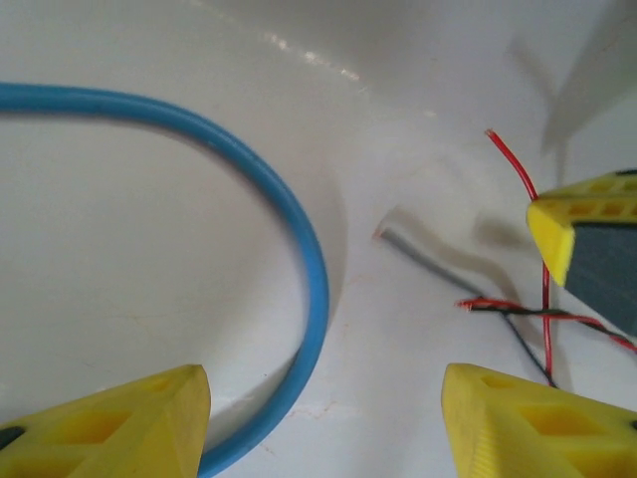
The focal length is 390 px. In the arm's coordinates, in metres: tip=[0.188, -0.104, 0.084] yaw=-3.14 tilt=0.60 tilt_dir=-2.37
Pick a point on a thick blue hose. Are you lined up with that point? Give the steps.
Thick blue hose: at (18, 99)
Spot straight below the gripper: (248, 319)
Offset right in the picture ≈ -0.073 m
Offset up in the picture ≈ 0.079 m
Picture right, in the arm's axes = (cos(yaw), sin(yaw)) = (cos(-3.14), sin(-3.14)) = (-1.000, -0.002)
Picture up, in the arm's axes = (-sin(yaw), cos(yaw)) = (0.002, -1.000)
Move = offset right * picture right + offset up * picture up = -0.073 * (-1.000, -0.002) + 0.079 * (0.002, -1.000) = (0.073, -0.079) m
Goal = tip + move = (0.188, -0.104) + (0.073, -0.079) = (0.261, -0.183) m
Length of the move = sqrt(0.073^2 + (-0.079)^2) = 0.108 m
Lined up (within 0.02 m)? 0.108 >= 0.02, so no
